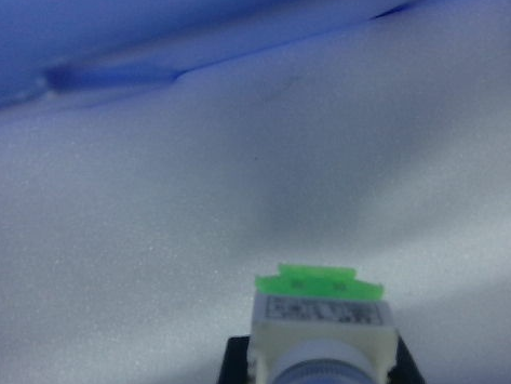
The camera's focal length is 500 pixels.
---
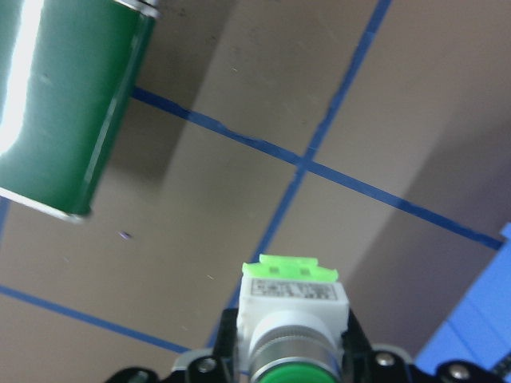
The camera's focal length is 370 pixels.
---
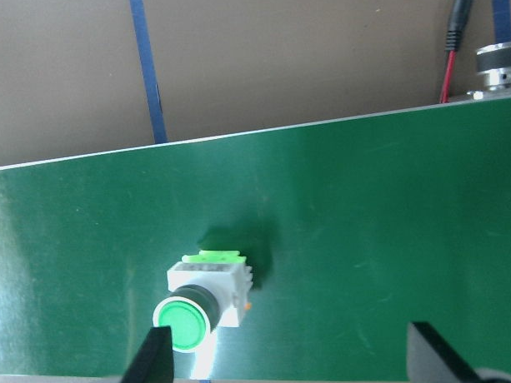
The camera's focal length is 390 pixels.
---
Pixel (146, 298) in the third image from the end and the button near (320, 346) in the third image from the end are 11.6 cm apart.
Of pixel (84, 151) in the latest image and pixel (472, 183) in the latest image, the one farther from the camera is pixel (84, 151) in the latest image.
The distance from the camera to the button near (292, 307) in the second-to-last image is 13.4 cm.
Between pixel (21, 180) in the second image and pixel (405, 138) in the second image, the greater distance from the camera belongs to pixel (405, 138) in the second image.
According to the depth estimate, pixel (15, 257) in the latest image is 26.8 cm from the camera.
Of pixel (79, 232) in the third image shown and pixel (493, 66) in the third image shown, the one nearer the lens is pixel (493, 66) in the third image shown.
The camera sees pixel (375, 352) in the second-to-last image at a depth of 11.8 cm.
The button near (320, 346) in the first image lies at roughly 13.1 cm from the camera.
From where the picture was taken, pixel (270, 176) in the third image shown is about 21.9 cm away.
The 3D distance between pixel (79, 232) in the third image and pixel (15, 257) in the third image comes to 5.4 cm.
